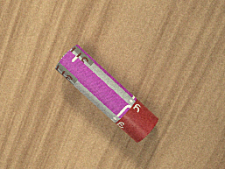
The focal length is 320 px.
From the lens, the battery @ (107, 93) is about 19.1 cm away.
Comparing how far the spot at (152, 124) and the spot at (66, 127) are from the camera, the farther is the spot at (66, 127).
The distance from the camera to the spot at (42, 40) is 21.2 cm.
